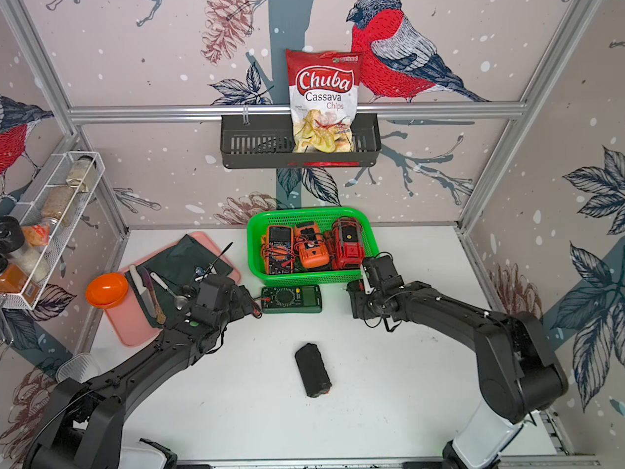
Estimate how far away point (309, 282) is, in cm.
105.2
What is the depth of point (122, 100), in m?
0.93
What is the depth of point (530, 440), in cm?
81.4
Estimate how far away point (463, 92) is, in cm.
94.6
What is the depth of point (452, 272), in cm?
111.6
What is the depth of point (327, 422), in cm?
83.0
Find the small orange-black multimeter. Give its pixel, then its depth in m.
(277, 242), 1.068 m
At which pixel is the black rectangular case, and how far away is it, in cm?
(316, 380), 87.0 cm
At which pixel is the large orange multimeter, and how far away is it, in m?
(312, 250), 1.047 m
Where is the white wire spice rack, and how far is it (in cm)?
(32, 236), 69.5 cm
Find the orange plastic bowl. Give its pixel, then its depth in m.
(107, 289), 1.015 m
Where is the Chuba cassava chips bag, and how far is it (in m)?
(324, 84), 0.828 m
